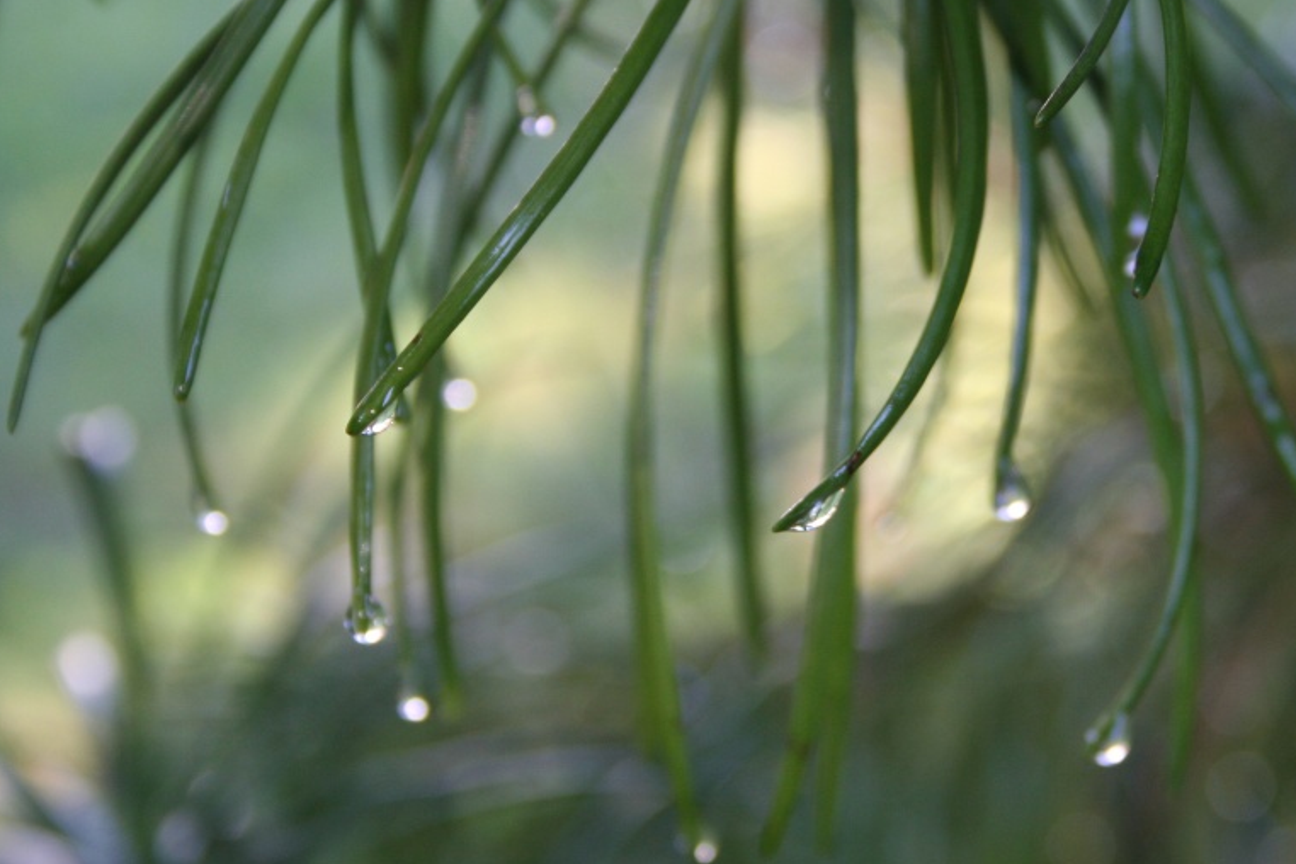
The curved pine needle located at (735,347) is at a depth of 0.166m.
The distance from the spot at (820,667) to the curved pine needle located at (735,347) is 0.028m.
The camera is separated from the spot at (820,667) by 0.149m.
